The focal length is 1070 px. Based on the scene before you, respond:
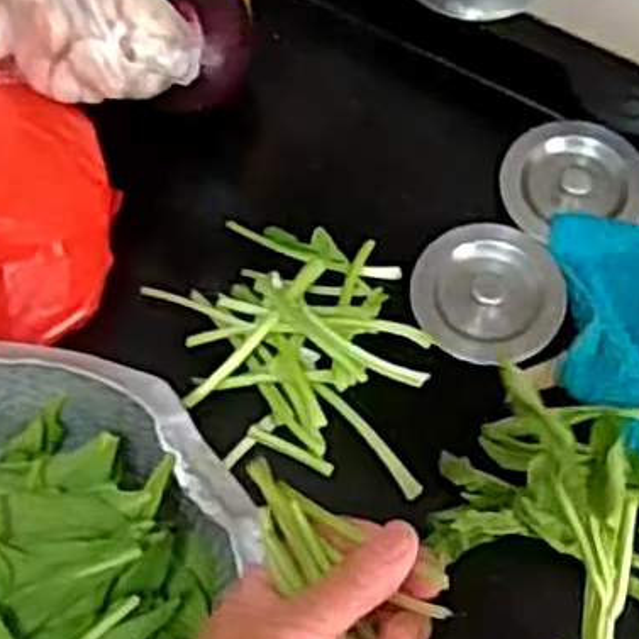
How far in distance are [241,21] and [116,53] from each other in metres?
0.140

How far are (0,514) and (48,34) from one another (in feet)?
0.781

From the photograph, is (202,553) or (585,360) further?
(585,360)

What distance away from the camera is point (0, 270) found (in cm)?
57.3

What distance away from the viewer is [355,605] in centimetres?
37.6

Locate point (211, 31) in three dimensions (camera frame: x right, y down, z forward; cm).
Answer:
(-6.4, -16.8, 64.4)

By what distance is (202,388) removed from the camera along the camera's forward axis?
0.590 meters

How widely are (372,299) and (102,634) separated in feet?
0.835

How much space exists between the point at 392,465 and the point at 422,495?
24mm

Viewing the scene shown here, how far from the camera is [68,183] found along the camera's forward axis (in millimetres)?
582

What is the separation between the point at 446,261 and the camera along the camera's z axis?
0.634 metres

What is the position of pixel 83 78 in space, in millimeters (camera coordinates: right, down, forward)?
(-119, -121, 553)

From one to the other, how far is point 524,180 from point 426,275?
0.094m

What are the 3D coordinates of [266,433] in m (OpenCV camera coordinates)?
(-0.029, 0.064, 0.596)

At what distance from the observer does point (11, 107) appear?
0.594 metres

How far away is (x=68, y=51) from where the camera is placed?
0.548 metres

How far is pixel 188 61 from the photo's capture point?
553 mm

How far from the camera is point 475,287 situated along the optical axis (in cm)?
63.1

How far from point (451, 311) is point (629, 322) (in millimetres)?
101
